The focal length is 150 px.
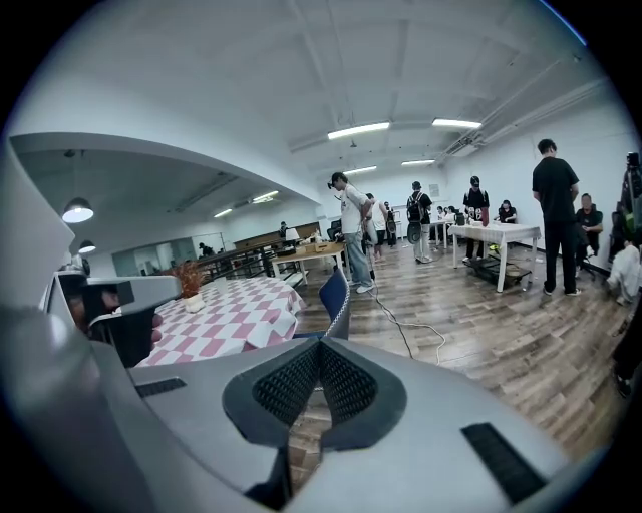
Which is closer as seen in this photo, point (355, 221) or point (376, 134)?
point (355, 221)

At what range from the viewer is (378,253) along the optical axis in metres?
3.785

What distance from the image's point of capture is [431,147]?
4.063 m

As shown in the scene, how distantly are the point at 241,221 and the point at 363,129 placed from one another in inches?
230.96

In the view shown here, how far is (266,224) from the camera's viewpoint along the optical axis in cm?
607.7

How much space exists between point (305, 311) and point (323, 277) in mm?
1368

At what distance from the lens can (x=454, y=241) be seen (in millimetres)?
2153

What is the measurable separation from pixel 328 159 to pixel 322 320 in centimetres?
516.7

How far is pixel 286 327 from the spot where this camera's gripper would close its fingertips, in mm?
499

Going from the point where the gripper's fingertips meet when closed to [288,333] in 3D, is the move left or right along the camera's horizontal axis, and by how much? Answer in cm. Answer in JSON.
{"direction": "left", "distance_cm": 12.1}

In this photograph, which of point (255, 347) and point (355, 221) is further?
point (355, 221)

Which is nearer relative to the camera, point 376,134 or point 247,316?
point 247,316

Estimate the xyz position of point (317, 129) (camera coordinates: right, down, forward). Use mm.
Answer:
(-101, -3326, 3109)

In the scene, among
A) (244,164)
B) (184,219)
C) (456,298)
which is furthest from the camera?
(184,219)

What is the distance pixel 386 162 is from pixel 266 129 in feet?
15.583

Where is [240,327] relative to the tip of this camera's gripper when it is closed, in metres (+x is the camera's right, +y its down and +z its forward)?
(-0.271, 0.172, 0.354)

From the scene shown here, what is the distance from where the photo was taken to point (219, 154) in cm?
142.5

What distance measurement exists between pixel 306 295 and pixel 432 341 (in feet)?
6.195

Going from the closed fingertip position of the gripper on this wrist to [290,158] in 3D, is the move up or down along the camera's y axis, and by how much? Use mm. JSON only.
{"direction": "up", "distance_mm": 2859}

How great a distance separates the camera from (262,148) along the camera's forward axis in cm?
235.8

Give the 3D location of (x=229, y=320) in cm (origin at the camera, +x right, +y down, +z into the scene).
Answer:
(-35.8, 22.8, 51.5)

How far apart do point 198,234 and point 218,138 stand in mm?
5621

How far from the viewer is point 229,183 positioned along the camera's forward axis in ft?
14.345

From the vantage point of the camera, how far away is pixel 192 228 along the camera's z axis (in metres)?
5.128

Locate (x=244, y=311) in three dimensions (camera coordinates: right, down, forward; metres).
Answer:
(-0.322, 0.207, 0.577)

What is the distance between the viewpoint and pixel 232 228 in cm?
626.4

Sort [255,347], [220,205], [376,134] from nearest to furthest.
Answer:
[255,347]
[376,134]
[220,205]
